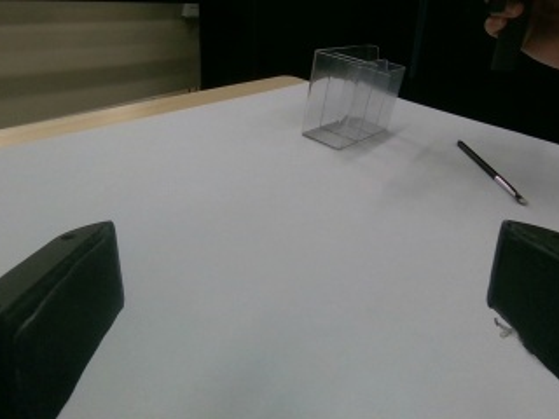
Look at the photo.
Measure the surface at (289,161) to the surface at (170,35), straight line. -> 158.0 centimeters
the depth at the surface at (123,350)? -> 19.4 centimeters
The surface at (289,161) nearer to the lens than the surface at (182,292)? (yes/no) -> no
Are the camera and the surface at (212,163) separated by more than 55 centimeters? (yes/no) -> no
As seen in the photo, which lies farther from the camera: the surface at (170,35) or the surface at (350,402)? -> the surface at (170,35)
